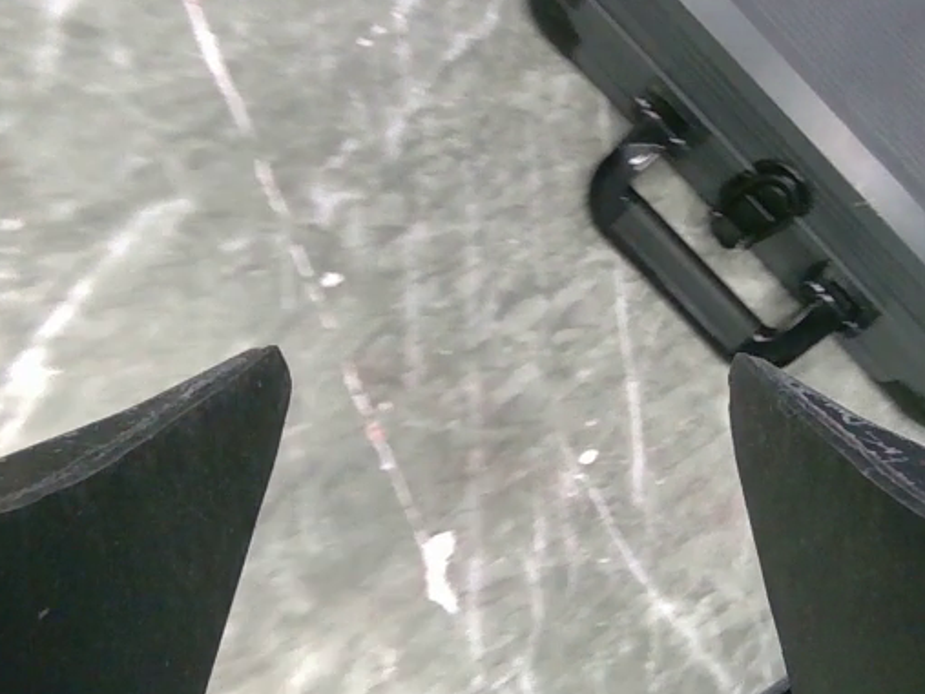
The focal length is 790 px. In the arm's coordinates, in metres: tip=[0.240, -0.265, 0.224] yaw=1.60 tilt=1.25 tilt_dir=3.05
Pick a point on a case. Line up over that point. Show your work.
Case: at (896, 128)
Spot straight below the gripper: (359, 471)
Error right in the picture ≈ 0.209 m
Error up in the picture ≈ 0.147 m
Picture right, in the arm's axes = (cos(yaw), sin(yaw)) = (cos(1.60), sin(1.60)) = (-0.029, 1.000)
Picture up, in the arm's axes = (-sin(yaw), cos(yaw)) = (-1.000, -0.029)
Move = error right × picture right + error up × picture up = 0.209 × (-0.029, 1.000) + 0.147 × (-1.000, -0.029) = (-0.153, 0.205) m
New position = tip + move = (0.240, -0.265) + (-0.153, 0.205) = (0.087, -0.060) m
Length of the move = √((-0.153)² + 0.205²) = 0.256 m
Lined up to begin with (within 0.02 m)? 0.256 ≥ 0.02, so no
